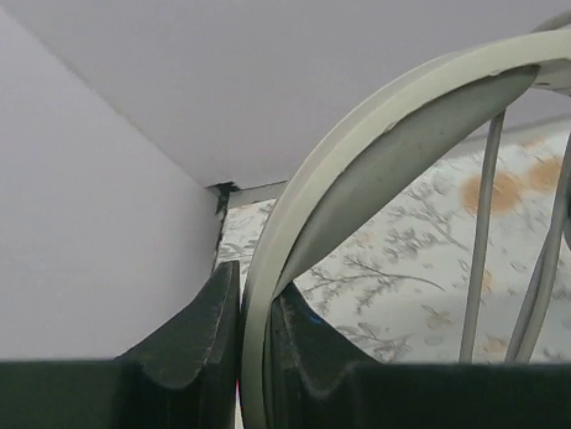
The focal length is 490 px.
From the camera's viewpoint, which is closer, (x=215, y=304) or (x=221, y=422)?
(x=221, y=422)

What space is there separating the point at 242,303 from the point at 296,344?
3.3cm

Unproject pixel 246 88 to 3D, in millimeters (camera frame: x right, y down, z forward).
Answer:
(-32, -103, 395)

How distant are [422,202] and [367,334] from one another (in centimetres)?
11.0

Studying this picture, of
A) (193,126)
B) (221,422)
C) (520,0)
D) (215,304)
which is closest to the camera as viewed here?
(221,422)

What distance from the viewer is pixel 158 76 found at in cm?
39.4

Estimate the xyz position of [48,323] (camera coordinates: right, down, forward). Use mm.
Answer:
(-168, 77, 333)

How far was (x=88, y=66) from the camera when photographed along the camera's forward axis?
0.391 meters

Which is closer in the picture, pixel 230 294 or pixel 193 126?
pixel 230 294

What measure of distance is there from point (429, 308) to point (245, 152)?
0.740 ft

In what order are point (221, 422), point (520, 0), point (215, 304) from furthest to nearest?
point (520, 0), point (215, 304), point (221, 422)

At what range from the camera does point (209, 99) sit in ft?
1.343

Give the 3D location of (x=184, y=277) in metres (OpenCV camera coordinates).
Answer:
(-0.097, 0.061, 0.462)

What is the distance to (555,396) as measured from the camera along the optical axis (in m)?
0.034

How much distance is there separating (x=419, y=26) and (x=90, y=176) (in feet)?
0.902

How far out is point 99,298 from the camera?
37.5 cm

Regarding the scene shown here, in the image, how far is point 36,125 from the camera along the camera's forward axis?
0.356 m

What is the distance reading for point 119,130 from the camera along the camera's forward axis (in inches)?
16.91

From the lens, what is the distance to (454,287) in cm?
32.8

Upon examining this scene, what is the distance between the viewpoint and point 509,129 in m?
0.376

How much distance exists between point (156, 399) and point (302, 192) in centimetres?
7.4

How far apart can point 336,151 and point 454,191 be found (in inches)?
11.07

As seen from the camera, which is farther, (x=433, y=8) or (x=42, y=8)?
(x=42, y=8)
